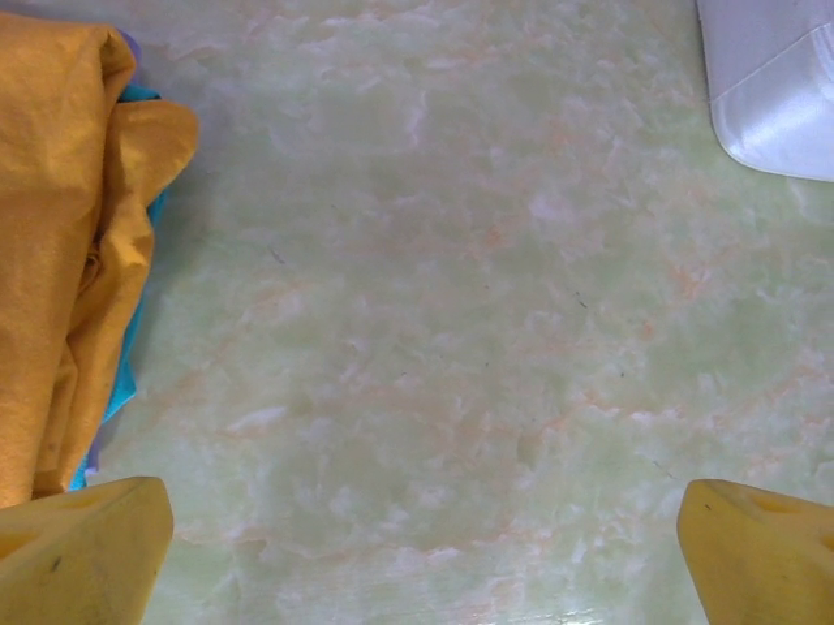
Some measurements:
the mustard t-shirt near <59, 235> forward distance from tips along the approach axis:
5 in
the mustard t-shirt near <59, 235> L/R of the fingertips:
left
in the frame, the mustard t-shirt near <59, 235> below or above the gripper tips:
above
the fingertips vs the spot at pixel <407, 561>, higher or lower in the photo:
higher
